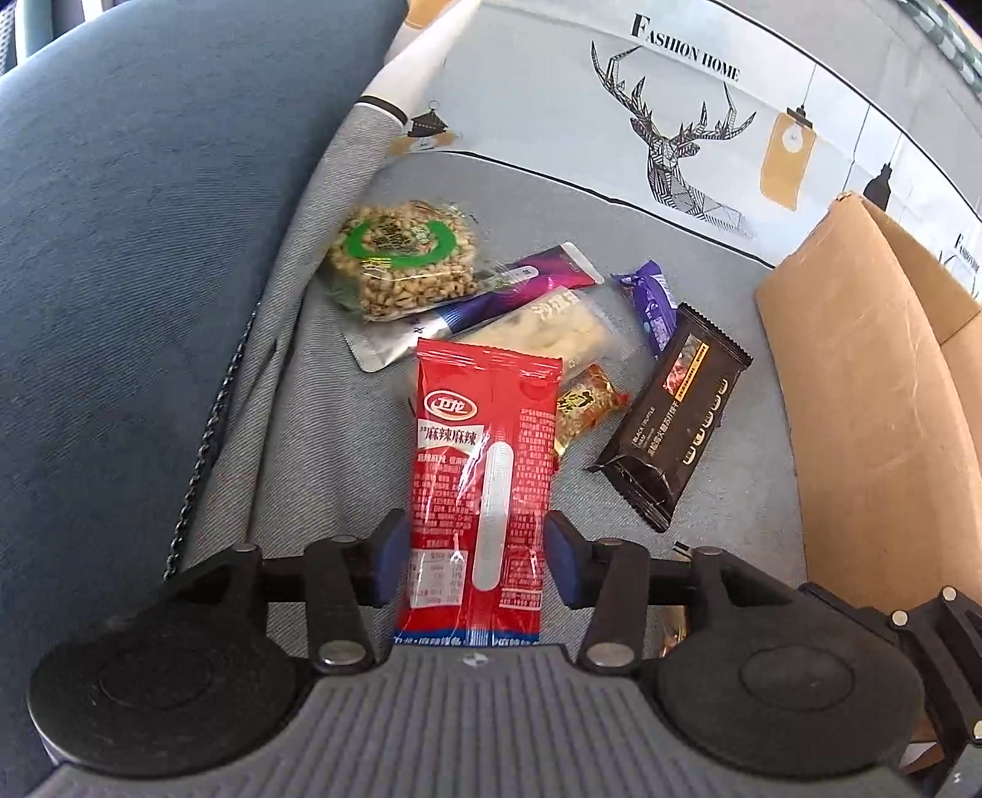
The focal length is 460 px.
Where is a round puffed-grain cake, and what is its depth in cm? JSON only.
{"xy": [399, 264], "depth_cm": 21.1}
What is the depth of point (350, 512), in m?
0.184
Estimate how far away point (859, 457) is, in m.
0.196
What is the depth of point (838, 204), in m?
0.220
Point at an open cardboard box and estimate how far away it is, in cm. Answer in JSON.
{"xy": [860, 381], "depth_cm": 20.2}
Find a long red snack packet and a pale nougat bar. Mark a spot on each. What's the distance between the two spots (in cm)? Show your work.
Long red snack packet: pixel (482, 467), depth ≈ 18.0 cm
Pale nougat bar: pixel (553, 332), depth ≈ 22.3 cm
Gap in the image plane ≈ 7.1 cm
Depth gap = 22.3 − 18.0 = 4.3 cm
Distance = √(gap in the image plane² + depth gap²) = √(7.1² + 4.3²) = 8.3 cm
